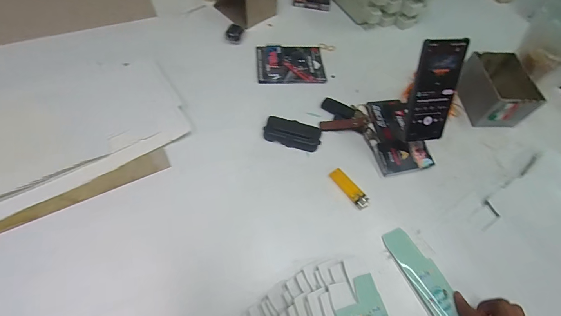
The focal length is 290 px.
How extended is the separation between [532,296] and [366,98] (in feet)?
1.423

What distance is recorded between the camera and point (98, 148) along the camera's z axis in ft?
1.648

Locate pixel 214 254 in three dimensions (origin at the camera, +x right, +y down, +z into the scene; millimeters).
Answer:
(-103, 150, 453)

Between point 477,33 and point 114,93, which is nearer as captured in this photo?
point 114,93

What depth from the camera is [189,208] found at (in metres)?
0.479

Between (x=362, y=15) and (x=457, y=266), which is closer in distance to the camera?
(x=457, y=266)

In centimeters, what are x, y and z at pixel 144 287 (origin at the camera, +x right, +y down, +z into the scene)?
(-19.1, 18.2, 40.9)

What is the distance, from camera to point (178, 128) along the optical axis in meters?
0.542

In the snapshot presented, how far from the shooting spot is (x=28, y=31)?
0.682 metres

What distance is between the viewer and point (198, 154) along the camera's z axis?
52.6 cm

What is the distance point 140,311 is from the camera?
0.394 meters

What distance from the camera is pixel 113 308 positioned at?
39.4 cm

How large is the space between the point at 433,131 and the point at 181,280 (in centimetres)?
47.4

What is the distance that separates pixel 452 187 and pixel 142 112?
0.588 meters

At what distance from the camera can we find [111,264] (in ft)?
1.373

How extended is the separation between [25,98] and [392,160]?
0.683 m

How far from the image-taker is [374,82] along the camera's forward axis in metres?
0.659

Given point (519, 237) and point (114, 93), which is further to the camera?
point (114, 93)

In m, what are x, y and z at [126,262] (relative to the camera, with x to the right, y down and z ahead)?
(-0.224, 0.152, 0.422)

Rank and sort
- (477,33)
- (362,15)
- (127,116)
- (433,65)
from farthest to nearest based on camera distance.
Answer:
(477,33)
(362,15)
(127,116)
(433,65)

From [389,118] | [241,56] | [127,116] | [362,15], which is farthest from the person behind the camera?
[362,15]

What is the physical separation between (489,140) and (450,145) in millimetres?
98

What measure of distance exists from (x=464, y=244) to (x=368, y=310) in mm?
204
